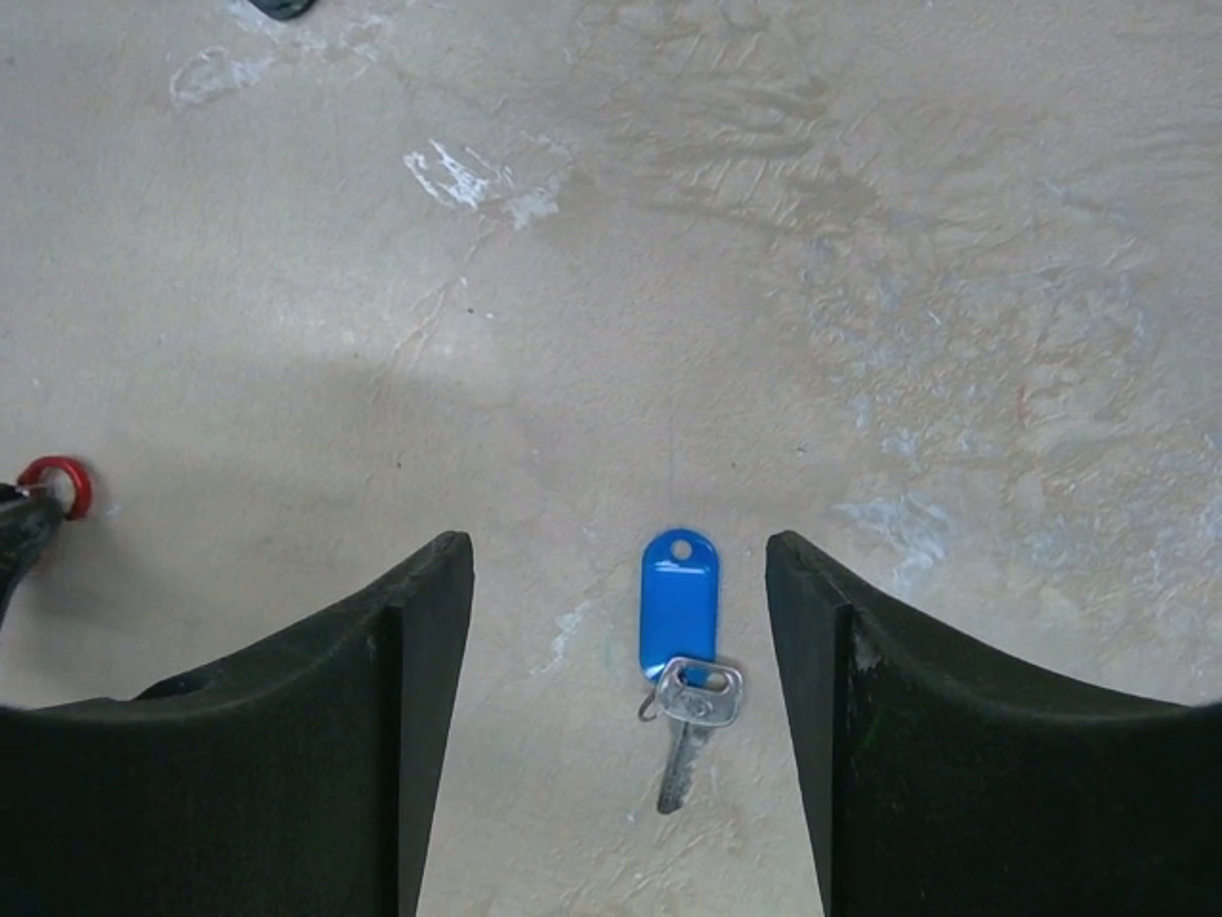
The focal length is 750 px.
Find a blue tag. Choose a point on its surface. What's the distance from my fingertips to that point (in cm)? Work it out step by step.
Where the fingertips would meet: pixel (618, 548), depth ≈ 15.0 cm
Blue tag: pixel (680, 572), depth ≈ 21.4 cm
Forward = object depth - fingertip depth = 21.4 - 15.0 = 6.4 cm
Right of the fingertips ≈ 1.7 cm
Down from the fingertips ≈ 1.4 cm
Distance = √(forward² + right² + down²) = √(6.4² + 1.7² + 1.4²) = 6.8 cm
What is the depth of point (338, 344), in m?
0.220
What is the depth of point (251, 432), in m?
0.228
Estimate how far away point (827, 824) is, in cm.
10.6
